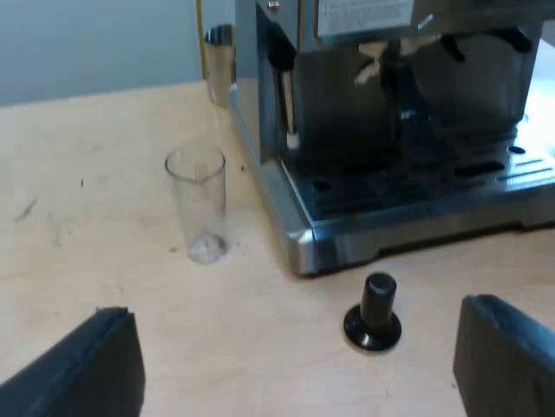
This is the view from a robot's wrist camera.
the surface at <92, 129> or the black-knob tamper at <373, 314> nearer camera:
the black-knob tamper at <373, 314>
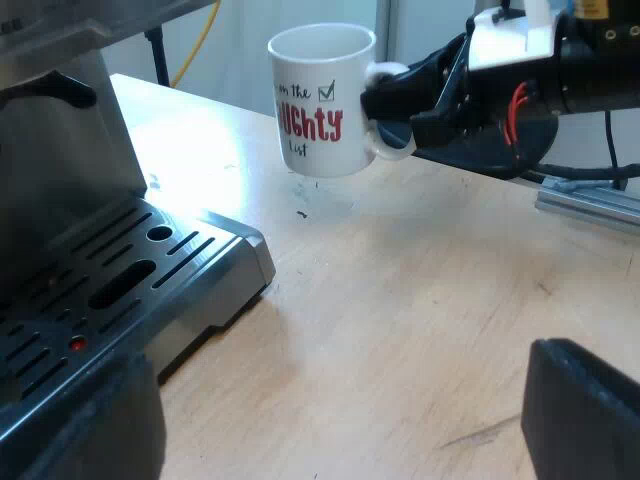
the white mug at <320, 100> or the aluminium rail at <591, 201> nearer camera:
the white mug
